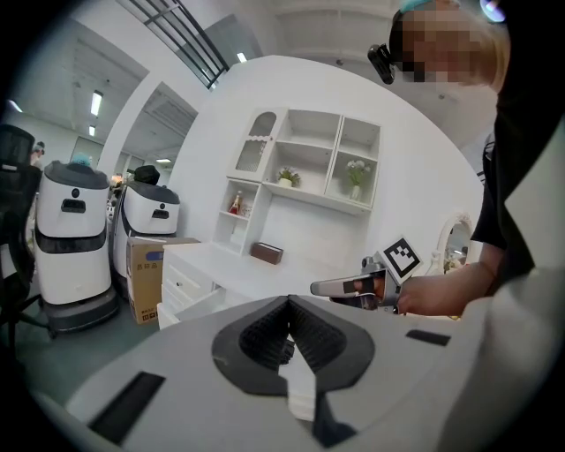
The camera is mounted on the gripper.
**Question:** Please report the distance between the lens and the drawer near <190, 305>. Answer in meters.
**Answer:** The depth is 0.34 m.

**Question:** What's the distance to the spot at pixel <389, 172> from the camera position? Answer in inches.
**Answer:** The camera is 34 in from the spot at pixel <389, 172>.

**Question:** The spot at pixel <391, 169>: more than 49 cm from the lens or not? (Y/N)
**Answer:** Y.

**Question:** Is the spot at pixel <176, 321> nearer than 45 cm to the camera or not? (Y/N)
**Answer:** Y.

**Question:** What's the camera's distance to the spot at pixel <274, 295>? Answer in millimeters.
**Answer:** Approximately 506 mm.

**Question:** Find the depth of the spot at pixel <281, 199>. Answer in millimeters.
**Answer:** The camera is 1056 mm from the spot at pixel <281, 199>.

